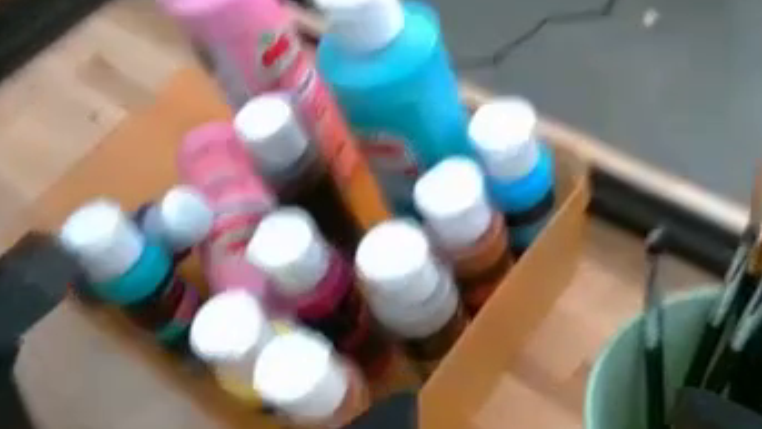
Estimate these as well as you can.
In image terms, to be aligned with the gripper, the light green round cup located at x=616, y=407 must travel to the left.
With the camera unmoved, the horizontal direction the translucent orange rectangular tray located at x=509, y=292 must move in to be centred is left.
the on-screen vertical direction for getting the translucent orange rectangular tray located at x=509, y=292 to the light green round cup located at x=616, y=407 is down
